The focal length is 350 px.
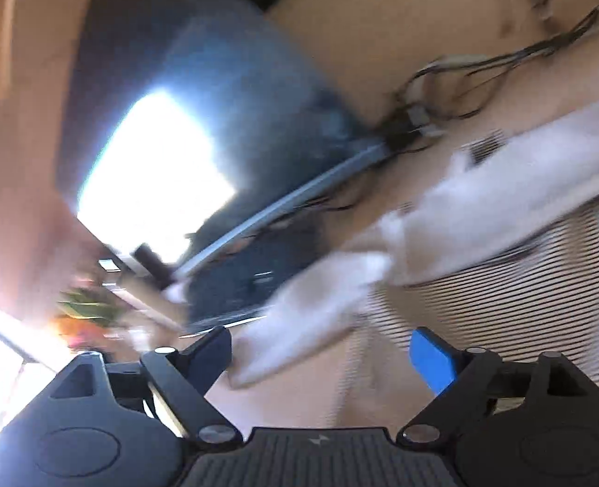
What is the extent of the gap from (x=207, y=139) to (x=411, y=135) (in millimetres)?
266

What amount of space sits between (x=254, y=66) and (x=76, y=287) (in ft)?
3.87

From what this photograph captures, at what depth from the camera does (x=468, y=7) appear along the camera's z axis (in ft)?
1.05

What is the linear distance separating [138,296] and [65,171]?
0.33 m

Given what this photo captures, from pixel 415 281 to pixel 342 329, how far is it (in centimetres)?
9.9

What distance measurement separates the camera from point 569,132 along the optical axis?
0.727ft

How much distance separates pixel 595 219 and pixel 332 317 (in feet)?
0.89

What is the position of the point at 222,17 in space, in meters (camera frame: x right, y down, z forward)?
(-0.078, -0.218, 0.277)

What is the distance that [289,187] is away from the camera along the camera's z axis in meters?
0.42

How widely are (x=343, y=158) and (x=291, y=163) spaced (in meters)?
0.07

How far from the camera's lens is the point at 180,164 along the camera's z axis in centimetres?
46.1

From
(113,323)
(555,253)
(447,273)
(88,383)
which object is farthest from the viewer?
(113,323)

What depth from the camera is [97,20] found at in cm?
31.5

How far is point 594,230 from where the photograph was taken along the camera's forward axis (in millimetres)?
174

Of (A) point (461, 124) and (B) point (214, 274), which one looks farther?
(B) point (214, 274)

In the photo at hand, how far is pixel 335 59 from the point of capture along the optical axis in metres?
0.45

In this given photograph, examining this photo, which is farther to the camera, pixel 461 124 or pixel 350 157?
pixel 461 124

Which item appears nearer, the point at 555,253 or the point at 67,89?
the point at 555,253

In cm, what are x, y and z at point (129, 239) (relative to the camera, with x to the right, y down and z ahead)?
(-36.6, -0.9, 68.0)

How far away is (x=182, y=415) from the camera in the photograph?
0.201 ft

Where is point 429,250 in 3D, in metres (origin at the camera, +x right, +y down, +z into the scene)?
(0.120, 0.006, 0.303)

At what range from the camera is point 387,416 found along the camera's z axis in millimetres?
234

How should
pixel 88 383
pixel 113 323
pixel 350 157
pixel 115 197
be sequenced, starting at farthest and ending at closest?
pixel 113 323, pixel 115 197, pixel 350 157, pixel 88 383
